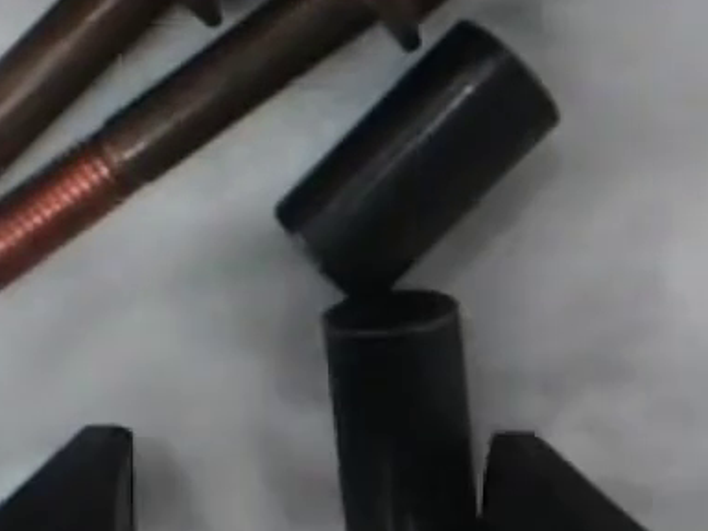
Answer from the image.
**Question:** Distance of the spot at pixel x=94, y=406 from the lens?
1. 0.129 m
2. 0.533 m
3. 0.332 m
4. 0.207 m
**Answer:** 1.

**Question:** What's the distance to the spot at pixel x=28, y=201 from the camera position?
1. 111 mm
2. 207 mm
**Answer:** 1.

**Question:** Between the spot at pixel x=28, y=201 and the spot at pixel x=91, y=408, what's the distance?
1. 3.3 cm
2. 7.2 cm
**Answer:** 1.

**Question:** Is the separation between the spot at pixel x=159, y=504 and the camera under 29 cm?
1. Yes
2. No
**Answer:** 1.

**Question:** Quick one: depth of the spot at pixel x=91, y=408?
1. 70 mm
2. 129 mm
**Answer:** 2.

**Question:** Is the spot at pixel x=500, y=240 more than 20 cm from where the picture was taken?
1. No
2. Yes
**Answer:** 1.

